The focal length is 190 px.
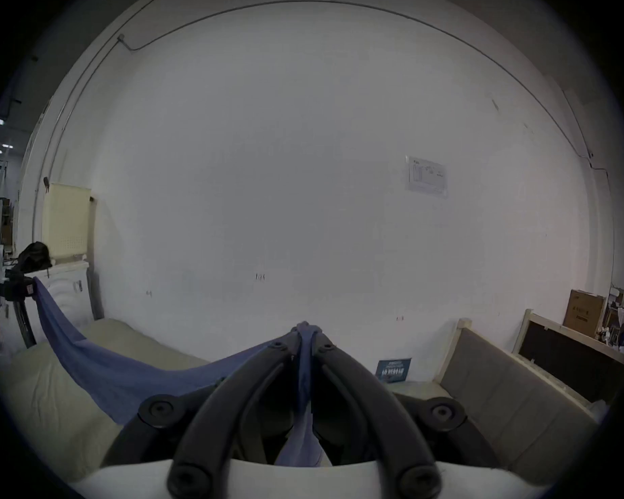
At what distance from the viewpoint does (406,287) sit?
2.457 feet

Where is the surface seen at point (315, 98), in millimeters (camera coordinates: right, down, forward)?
(20, -705, 717)

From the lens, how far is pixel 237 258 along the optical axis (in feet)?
2.436

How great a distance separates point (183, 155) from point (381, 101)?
0.993m

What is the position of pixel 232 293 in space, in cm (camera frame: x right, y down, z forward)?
(-33.3, 18.4, 74.8)

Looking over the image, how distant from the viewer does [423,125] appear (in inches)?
28.45

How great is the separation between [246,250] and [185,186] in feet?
1.428

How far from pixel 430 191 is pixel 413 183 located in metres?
0.091

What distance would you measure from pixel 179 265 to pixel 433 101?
1.572 meters

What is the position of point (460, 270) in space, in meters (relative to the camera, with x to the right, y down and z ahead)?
(0.716, 0.098, 0.744)

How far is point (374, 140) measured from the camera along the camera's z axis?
727mm

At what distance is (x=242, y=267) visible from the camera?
0.744m

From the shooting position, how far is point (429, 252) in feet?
2.439

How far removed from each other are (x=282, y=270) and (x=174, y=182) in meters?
0.672

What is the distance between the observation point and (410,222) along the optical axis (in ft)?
2.426

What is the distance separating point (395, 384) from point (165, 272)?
123.5cm

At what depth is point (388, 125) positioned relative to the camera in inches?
28.50

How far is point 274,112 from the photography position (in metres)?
0.718
